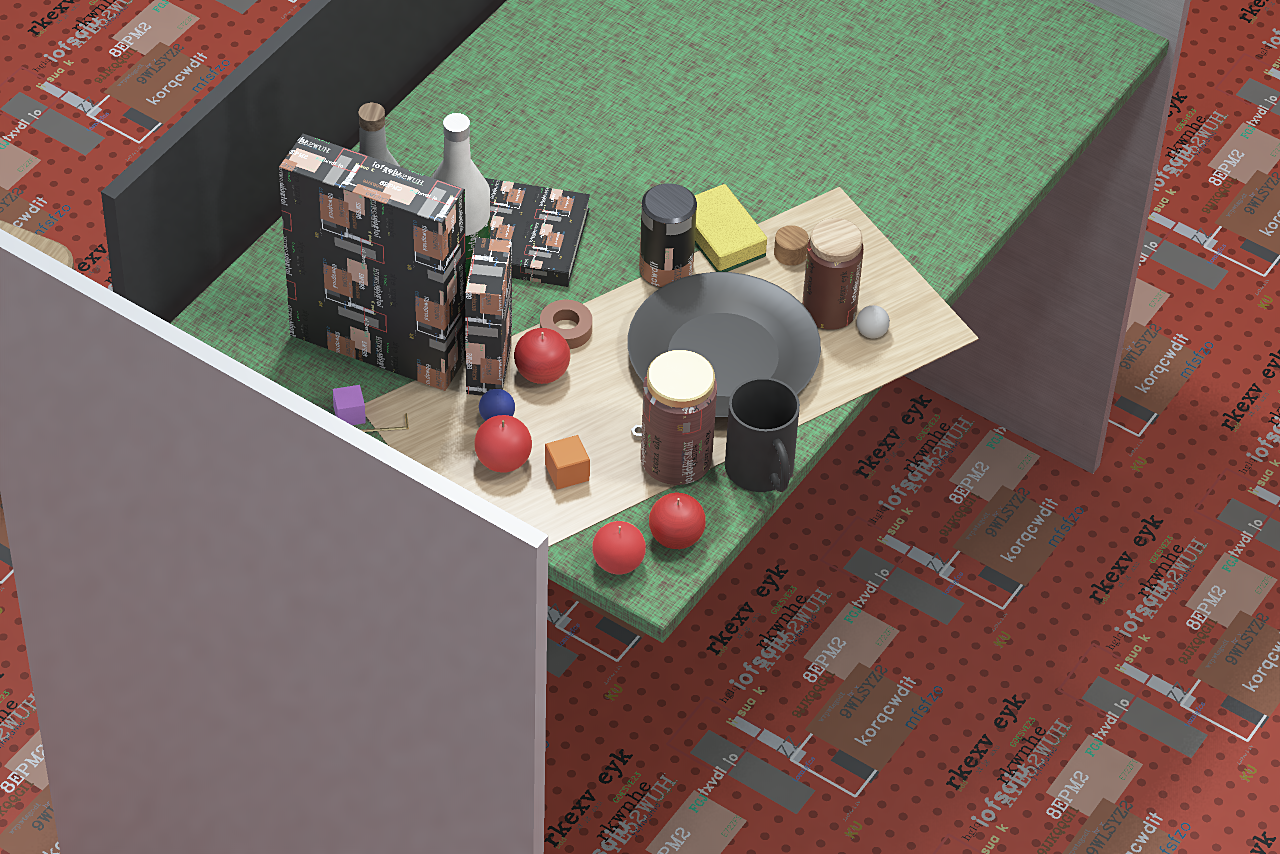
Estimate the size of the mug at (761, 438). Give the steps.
Actual size ≈ 13.2 cm
Endpoints: (757, 491), (766, 378)
Apparent size = √((766 − 757)² + (491 − 378)²) = 113 px
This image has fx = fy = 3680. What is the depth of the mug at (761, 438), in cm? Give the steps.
Depth = focal length × actual size / apparent size = 3680 × 13.2 / 113 = 429.9 cm
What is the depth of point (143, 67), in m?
5.93
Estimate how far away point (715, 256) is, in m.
4.47
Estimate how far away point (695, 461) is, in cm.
423.6
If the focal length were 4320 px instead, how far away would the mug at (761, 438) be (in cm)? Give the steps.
Depth = focal length × actual size / apparent size = 4320 × 13.2 / 113 = 504.6 cm
